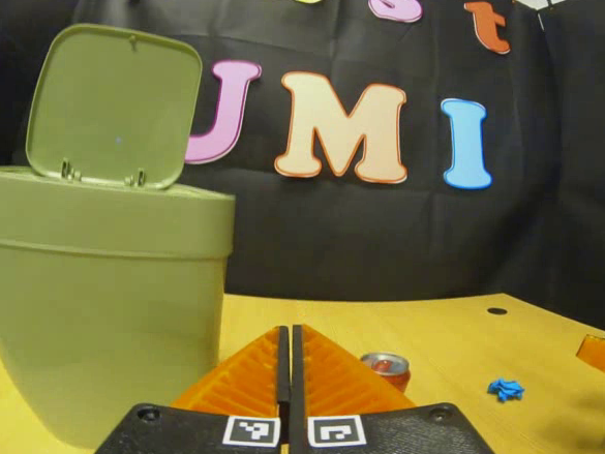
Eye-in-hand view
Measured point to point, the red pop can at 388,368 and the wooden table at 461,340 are 12.9 inches apart.
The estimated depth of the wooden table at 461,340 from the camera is 21.2 inches.
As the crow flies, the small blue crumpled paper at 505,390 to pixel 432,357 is 6.3 inches.
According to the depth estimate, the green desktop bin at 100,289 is 6.3 inches from the camera.
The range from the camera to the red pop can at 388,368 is 12.0 inches.
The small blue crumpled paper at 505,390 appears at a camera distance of 13.2 inches.
